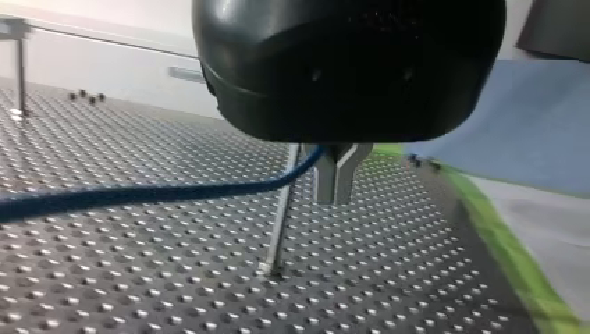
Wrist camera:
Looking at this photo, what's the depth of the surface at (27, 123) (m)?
0.496 metres
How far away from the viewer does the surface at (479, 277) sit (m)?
0.357 metres
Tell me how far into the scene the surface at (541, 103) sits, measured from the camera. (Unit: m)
0.949 metres
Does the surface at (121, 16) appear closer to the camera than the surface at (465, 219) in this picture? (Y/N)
N
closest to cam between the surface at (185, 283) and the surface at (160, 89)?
The surface at (185, 283)
